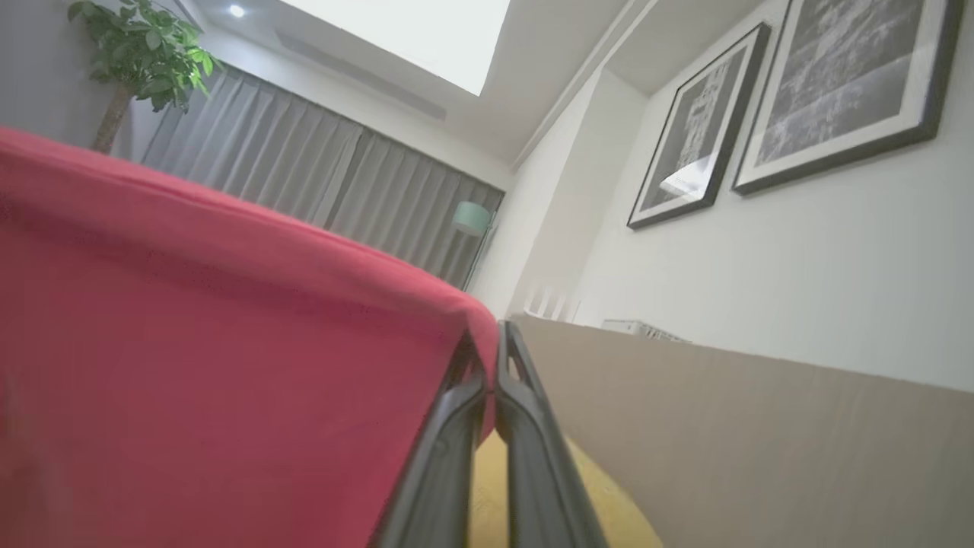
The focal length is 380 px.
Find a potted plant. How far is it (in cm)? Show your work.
Position in the image: (150, 58)
Edge pixels: (90, 77), (210, 55)
Size in the image = √((210 − 90)² + (77 − 55)²) = 122 px
True size ≈ 76.8 cm
Distance from the camera = focal length × true size ÷ size in the image = 380 × 76.8 ÷ 122 = 239.2 cm
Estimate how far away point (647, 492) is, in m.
0.525
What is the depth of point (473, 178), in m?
3.602
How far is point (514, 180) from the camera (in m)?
3.309
